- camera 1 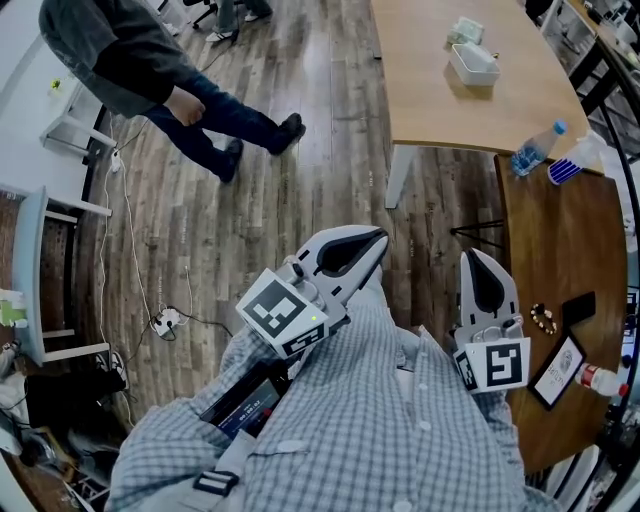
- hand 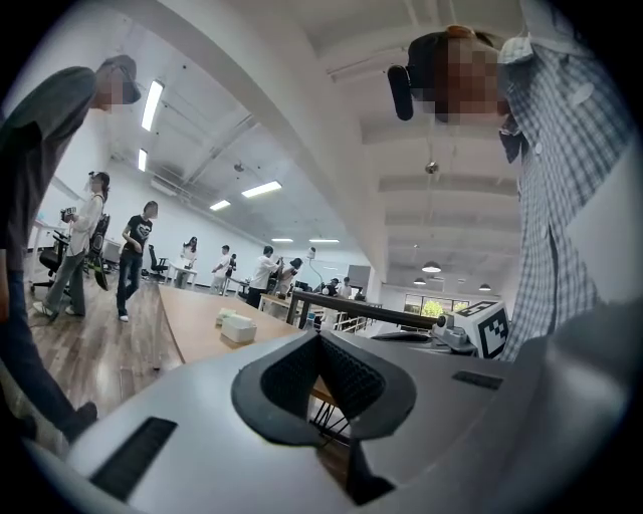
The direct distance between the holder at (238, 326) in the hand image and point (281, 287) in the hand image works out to 253 centimetres.
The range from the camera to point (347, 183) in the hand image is 188 centimetres.
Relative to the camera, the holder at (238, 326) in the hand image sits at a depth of 60 centimetres.
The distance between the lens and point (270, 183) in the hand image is 268 centimetres.
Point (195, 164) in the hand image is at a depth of 307 centimetres.
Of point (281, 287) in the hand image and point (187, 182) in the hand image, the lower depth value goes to point (281, 287) in the hand image.
